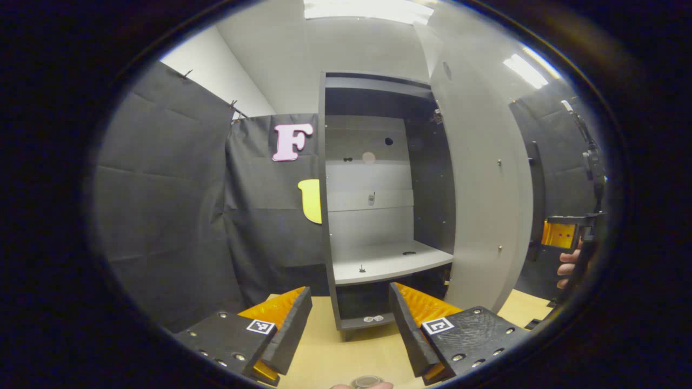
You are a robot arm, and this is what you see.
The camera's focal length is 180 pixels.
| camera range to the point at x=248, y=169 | 43 inches. |
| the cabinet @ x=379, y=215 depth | 31 inches. |
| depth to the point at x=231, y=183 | 42 inches. |
